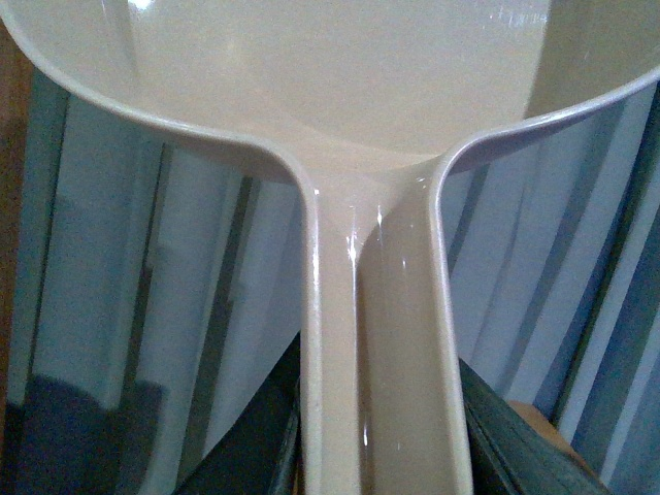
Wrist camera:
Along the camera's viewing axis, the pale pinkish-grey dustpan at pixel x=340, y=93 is 166mm out.
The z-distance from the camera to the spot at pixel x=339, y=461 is 74mm.
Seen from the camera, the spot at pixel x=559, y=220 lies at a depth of 661mm.
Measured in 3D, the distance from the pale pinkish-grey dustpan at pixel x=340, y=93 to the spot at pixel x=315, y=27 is 32mm.
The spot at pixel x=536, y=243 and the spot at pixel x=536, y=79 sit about 567mm from each other.
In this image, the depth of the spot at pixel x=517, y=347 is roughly 718mm.
